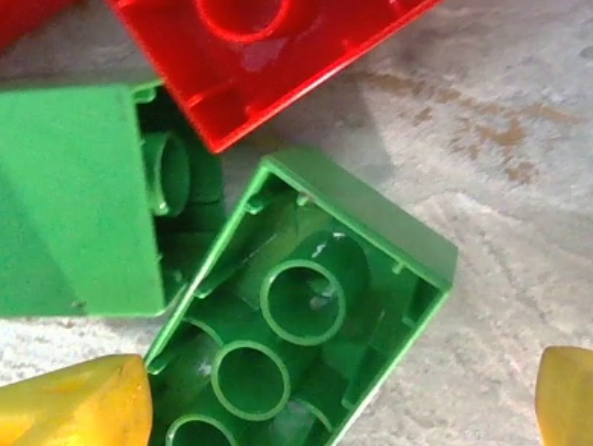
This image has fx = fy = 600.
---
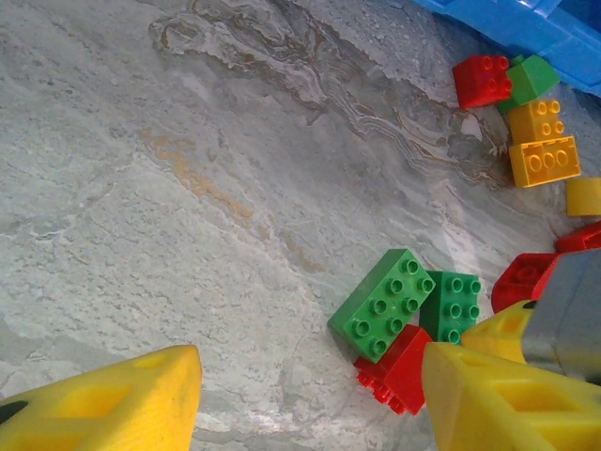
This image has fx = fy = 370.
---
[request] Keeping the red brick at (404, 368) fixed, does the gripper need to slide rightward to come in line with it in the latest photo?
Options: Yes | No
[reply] Yes
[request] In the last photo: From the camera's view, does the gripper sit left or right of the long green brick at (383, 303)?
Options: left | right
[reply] left
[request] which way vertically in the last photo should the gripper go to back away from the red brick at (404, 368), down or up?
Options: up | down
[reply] up
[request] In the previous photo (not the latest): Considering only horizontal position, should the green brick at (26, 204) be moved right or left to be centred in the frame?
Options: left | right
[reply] right
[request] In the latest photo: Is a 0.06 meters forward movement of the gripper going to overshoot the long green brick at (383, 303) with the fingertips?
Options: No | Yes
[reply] No
